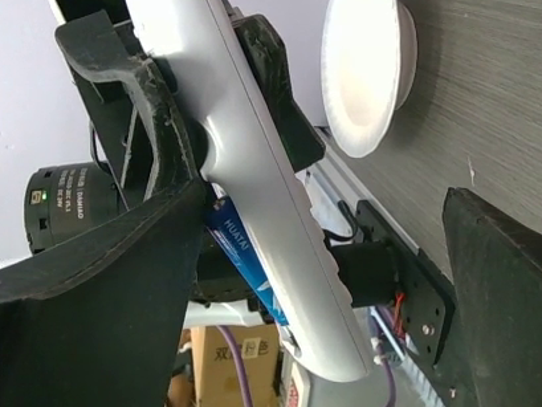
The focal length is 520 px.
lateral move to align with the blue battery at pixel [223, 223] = Left by 0.028 meters.
